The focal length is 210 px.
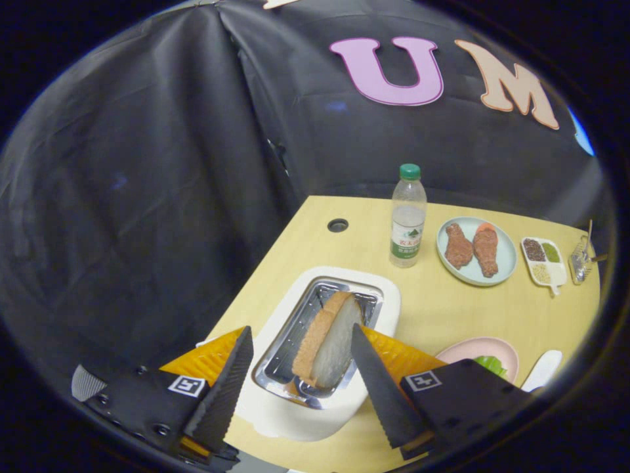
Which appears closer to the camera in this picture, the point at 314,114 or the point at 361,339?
the point at 361,339

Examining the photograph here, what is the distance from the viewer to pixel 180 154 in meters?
0.459

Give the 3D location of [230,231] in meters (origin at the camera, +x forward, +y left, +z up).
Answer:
(0.668, 0.275, 0.020)

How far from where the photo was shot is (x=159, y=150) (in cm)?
40.7

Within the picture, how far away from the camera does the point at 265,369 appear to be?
0.530ft

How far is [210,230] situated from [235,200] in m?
0.138

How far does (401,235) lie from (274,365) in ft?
0.996

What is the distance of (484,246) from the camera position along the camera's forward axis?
14.59 inches

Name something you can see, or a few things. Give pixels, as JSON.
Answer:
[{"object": "pink plate", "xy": [479, 348]}, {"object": "white toaster", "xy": [290, 422]}]

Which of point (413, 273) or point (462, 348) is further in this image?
point (413, 273)

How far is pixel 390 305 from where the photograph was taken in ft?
0.621

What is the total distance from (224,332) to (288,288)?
6.80 inches

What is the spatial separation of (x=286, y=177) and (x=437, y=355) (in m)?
0.750

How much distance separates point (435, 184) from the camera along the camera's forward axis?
0.634m

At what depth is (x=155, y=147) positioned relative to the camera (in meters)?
0.396

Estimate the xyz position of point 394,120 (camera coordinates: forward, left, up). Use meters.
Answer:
(0.542, -0.250, 0.412)

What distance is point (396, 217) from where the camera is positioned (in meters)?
0.342

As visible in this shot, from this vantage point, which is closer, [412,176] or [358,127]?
[412,176]
